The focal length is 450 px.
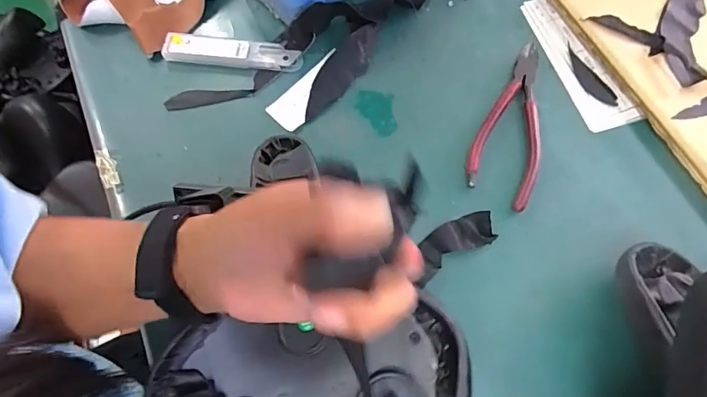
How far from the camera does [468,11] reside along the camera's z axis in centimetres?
44.4

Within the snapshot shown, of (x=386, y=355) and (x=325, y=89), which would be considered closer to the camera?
(x=386, y=355)

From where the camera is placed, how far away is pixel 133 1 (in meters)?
0.431

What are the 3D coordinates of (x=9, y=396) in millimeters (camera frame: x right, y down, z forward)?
(-155, 90, 205)

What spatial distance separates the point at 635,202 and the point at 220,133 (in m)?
0.351

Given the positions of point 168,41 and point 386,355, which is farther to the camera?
point 168,41

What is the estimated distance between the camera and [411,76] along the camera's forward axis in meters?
0.412

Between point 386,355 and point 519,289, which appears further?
point 519,289

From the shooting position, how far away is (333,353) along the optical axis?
0.288 m

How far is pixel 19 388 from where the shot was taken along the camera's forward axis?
210 millimetres

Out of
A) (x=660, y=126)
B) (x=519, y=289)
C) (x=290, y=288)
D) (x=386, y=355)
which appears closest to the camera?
(x=290, y=288)

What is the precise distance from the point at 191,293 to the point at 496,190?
24.7 centimetres

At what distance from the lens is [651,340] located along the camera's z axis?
300 mm

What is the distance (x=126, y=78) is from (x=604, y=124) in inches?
17.01

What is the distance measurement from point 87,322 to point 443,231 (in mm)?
246

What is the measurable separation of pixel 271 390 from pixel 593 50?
15.50 inches

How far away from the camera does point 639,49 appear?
406 millimetres

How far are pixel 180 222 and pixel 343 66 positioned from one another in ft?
0.765

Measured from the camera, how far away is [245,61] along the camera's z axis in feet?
1.366

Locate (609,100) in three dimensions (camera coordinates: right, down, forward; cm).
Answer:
(22.7, -8.7, 40.3)

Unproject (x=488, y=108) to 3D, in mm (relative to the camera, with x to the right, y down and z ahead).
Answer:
(116, -78, 391)

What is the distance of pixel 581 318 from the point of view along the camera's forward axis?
0.328 metres

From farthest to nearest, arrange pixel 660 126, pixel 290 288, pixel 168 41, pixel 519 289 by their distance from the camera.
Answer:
1. pixel 168 41
2. pixel 660 126
3. pixel 519 289
4. pixel 290 288
